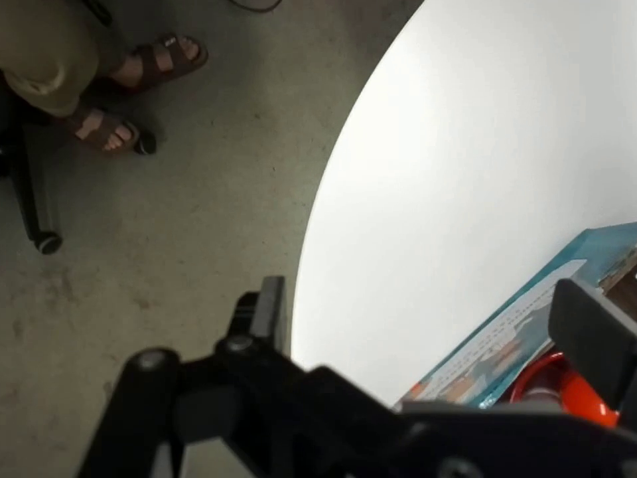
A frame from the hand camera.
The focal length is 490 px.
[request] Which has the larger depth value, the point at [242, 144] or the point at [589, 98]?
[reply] the point at [242, 144]
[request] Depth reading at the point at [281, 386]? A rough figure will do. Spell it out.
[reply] four inches
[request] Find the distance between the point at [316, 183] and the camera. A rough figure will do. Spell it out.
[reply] forty-eight inches
